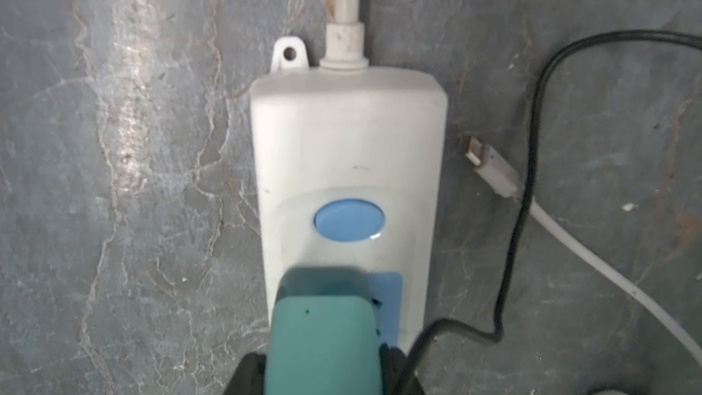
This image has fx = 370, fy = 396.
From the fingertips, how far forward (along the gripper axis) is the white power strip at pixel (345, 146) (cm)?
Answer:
Approximately 2.7 centimeters.
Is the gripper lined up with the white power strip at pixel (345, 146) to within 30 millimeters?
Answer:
nope
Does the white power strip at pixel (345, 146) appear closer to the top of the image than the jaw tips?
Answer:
Yep.
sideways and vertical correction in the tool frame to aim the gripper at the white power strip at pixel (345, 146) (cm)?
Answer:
Right 0.8 centimeters / up 4.5 centimeters.
